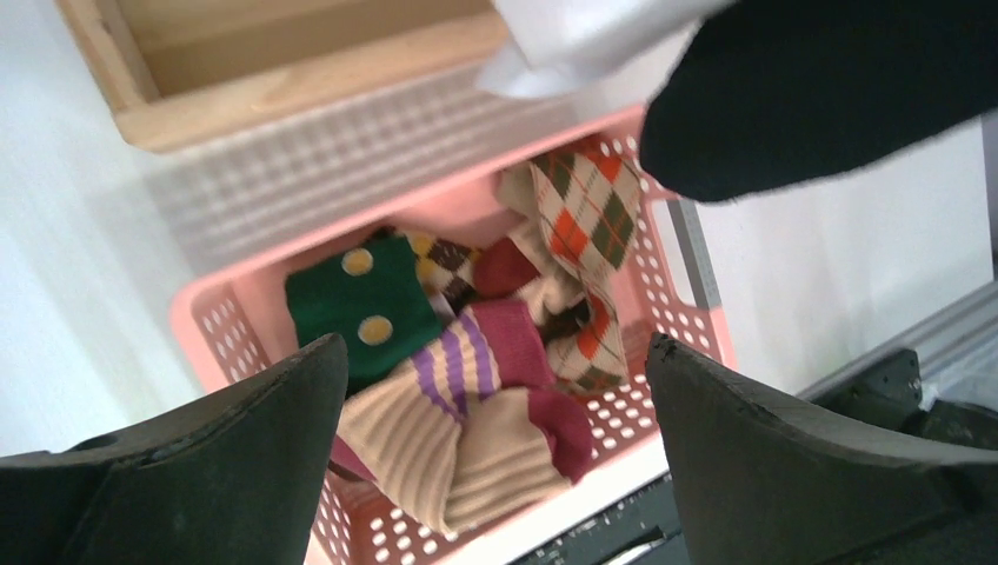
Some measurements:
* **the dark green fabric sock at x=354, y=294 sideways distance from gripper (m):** 0.08 to the left
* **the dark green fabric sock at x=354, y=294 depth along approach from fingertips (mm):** 103
